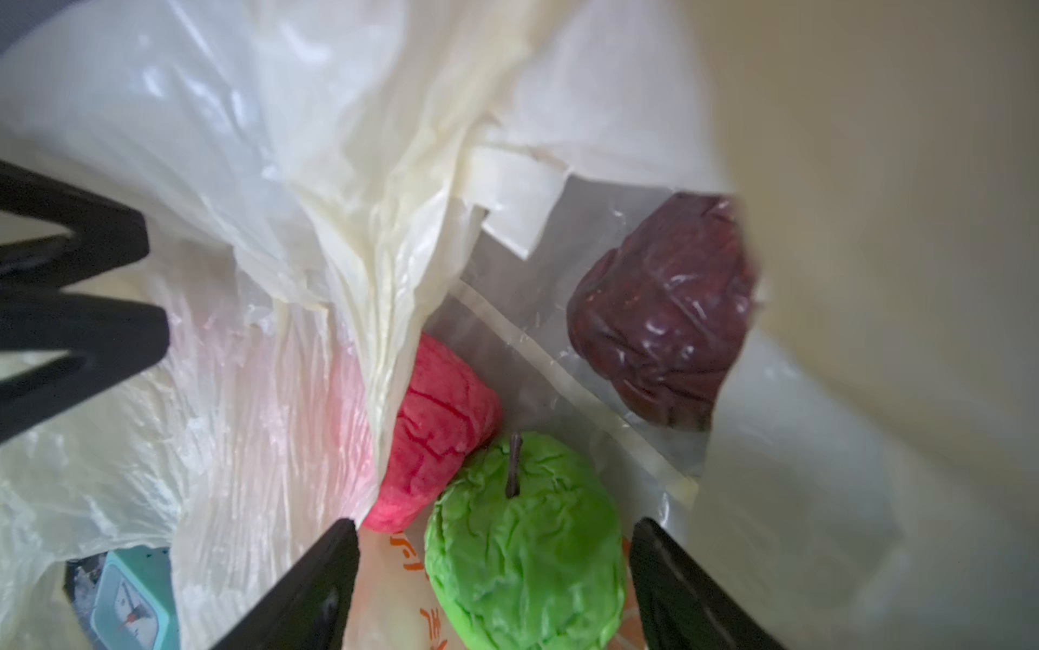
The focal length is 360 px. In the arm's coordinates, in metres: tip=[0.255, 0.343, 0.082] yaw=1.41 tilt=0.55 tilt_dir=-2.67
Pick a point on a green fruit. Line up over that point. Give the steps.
Green fruit: at (525, 558)
Spot straight below the gripper: (511, 528)
Offset right in the image ~ 0.005 m
Offset up in the image ~ -0.005 m
Image right, in the arm's axes = (cos(yaw), sin(yaw)) = (cos(1.41), sin(1.41)) = (0.160, 0.987)
Image up, in the arm's axes = (-sin(yaw), cos(yaw)) = (-0.987, 0.160)
Move = offset right * image right + offset up * image up = 0.005 * (0.160, 0.987) + (-0.005) * (-0.987, 0.160) = (0.006, 0.004) m
Target = tip + move = (0.255, 0.343) + (0.006, 0.004) = (0.261, 0.347) m
Length of the move = sqrt(0.006**2 + 0.004**2) = 0.007 m
Already lined up (within 0.02 m)? 0.007 < 0.02, so yes
